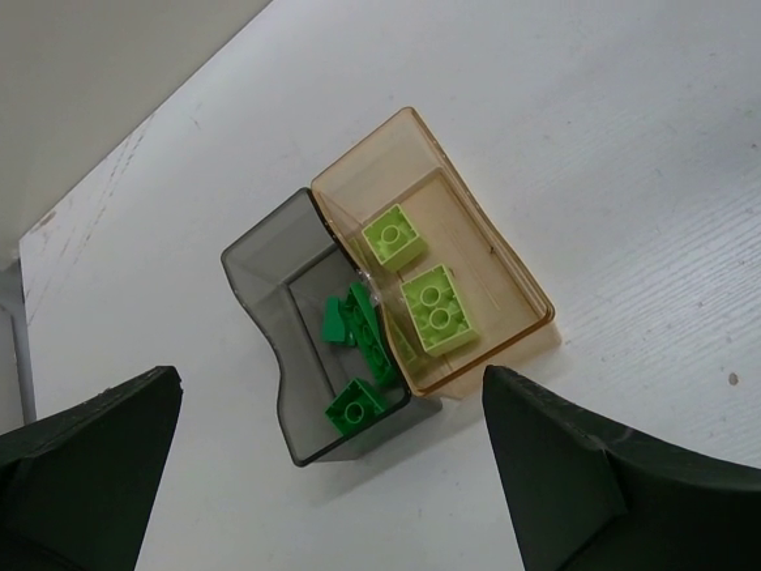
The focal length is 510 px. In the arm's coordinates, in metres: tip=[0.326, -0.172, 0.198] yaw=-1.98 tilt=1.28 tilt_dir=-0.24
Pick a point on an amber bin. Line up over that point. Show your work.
Amber bin: at (400, 166)
Where the gripper would land: (487, 440)
Gap right in the image ≈ -0.033 m
Gap up in the image ≈ 0.179 m
Image right, in the arm's axes = (cos(yaw), sin(yaw)) = (cos(-1.98), sin(-1.98)) = (-0.398, -0.917)
Image up, in the arm's axes = (-sin(yaw), cos(yaw)) = (0.917, -0.398)
Move = gap right * image right + gap up * image up = -0.033 * (-0.398, -0.917) + 0.179 * (0.917, -0.398) = (0.177, -0.041) m
Goal = tip + move = (0.326, -0.172) + (0.177, -0.041) = (0.503, -0.213) m
Distance to move = sqrt(0.177^2 + (-0.041)^2) = 0.182 m
Lined up before the move (within 0.02 m)? 0.182 >= 0.02, so no
